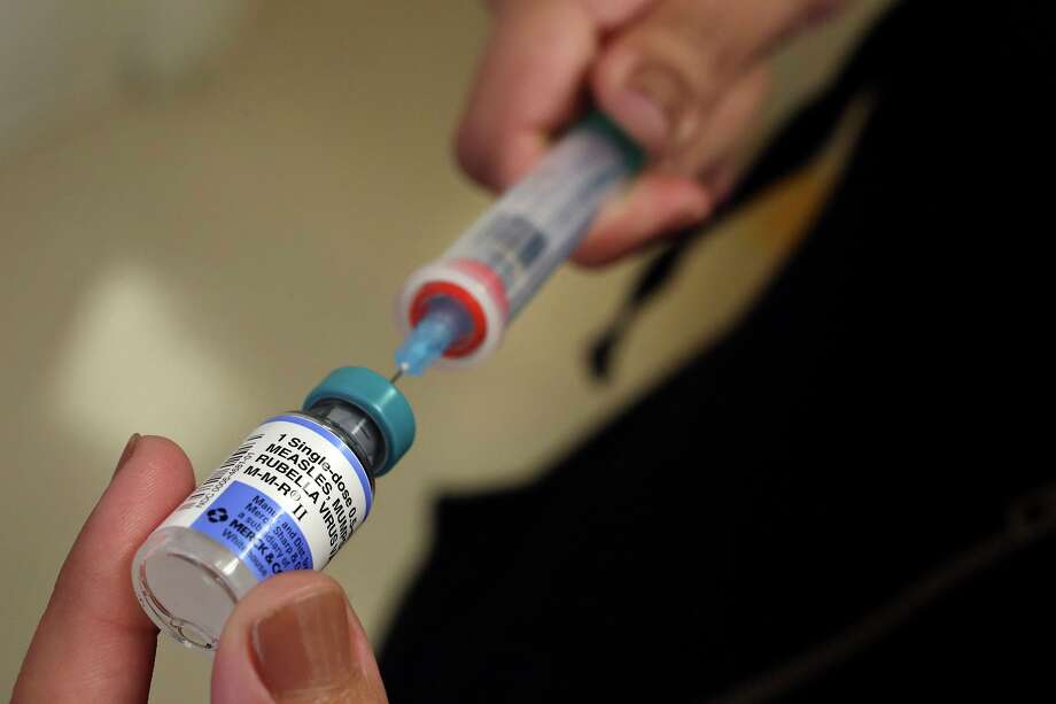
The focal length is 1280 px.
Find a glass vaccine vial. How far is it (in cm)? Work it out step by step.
Position in the image: (274, 504)
Opposite edges: (150, 617), (398, 389)
Size in the image = √((398 − 150)² + (617 − 389)²) = 337 px
True size ≈ 3.9 cm
Depth = focal length × true size ÷ size in the image = 1280 × 3.9 ÷ 337 = 14.8 cm
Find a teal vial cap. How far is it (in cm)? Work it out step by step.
Position in the image: (373, 407)
Opposite edges: (332, 371), (412, 442)
Size in the image = √((412 − 332)² + (442 − 371)²) = 107 px
True size ≈ 1.4 cm
Depth = focal length × true size ÷ size in the image = 1280 × 1.4 ÷ 107 = 16.7 cm
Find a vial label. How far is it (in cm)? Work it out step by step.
Position in the image: (281, 499)
Opposite edges: (162, 526), (364, 471)
Size in the image = √((364 − 162)² + (526 − 471)²) = 209 px
True size ≈ 2.4 cm
Depth = focal length × true size ÷ size in the image = 1280 × 2.4 ÷ 209 = 14.7 cm
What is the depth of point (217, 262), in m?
0.238
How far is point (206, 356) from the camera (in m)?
0.219
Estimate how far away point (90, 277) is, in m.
0.219
